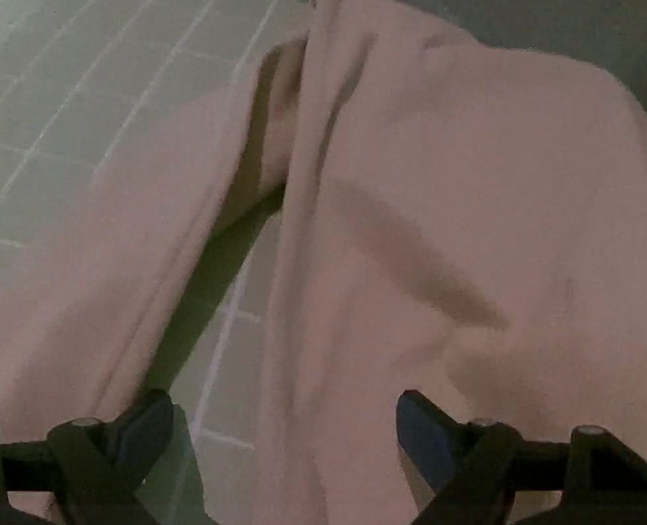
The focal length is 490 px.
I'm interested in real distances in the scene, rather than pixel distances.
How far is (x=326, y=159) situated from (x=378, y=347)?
0.251 feet

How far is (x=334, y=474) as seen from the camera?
0.476 ft

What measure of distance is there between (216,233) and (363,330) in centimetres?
6.7

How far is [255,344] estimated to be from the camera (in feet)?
0.56

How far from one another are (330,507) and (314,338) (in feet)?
0.19

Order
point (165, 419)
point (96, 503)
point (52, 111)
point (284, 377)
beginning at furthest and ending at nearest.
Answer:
1. point (52, 111)
2. point (284, 377)
3. point (165, 419)
4. point (96, 503)

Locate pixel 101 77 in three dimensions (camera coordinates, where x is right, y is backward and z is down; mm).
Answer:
(-113, -222, -97)

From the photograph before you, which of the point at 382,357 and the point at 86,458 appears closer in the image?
the point at 86,458

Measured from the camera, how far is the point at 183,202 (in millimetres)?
183

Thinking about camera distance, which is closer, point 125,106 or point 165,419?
point 165,419

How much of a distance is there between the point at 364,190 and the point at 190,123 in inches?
3.45

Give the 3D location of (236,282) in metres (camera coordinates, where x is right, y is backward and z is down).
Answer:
(-0.032, -0.182, 0.007)

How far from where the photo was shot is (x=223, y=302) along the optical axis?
0.582ft

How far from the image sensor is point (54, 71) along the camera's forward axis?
21.8 centimetres

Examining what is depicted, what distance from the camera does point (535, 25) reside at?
278 mm

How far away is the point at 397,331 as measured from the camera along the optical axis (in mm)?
173

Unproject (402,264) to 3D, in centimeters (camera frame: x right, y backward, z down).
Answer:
(3.0, -18.2, 0.1)

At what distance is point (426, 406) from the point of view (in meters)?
0.13

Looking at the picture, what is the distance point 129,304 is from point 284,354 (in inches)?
2.15

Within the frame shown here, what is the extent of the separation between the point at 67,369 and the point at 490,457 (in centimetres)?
12.7

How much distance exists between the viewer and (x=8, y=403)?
0.417 feet

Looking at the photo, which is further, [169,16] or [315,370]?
[169,16]

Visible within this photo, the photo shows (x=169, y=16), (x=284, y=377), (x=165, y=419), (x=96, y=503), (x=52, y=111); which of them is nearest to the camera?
(x=96, y=503)
